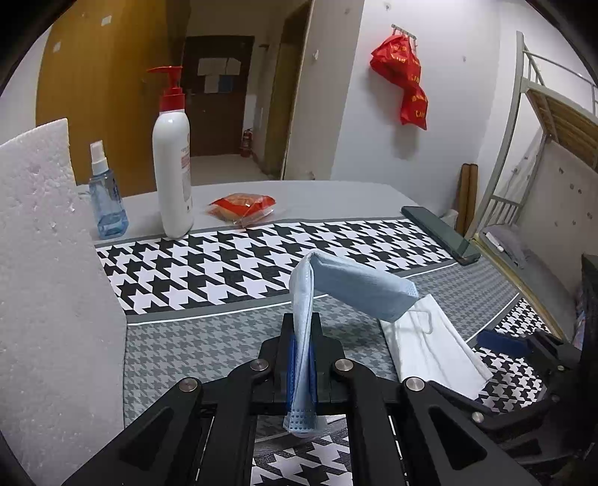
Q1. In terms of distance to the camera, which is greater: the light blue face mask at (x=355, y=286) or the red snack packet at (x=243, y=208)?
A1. The red snack packet

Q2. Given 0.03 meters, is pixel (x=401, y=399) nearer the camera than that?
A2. No

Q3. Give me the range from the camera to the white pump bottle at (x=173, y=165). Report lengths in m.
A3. 0.194 meters

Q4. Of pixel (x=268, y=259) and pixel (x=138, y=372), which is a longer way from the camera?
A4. Pixel (x=268, y=259)

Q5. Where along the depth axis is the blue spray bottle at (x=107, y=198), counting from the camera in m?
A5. 0.206 meters

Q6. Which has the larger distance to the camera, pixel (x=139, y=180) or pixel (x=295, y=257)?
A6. Pixel (x=139, y=180)

